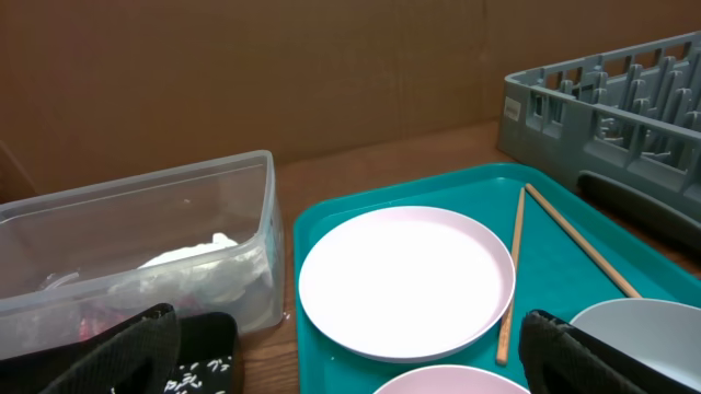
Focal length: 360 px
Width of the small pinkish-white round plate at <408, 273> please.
18.0 cm
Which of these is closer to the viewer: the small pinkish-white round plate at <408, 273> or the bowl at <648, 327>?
The bowl
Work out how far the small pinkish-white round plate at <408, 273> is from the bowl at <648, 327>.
17.6 cm
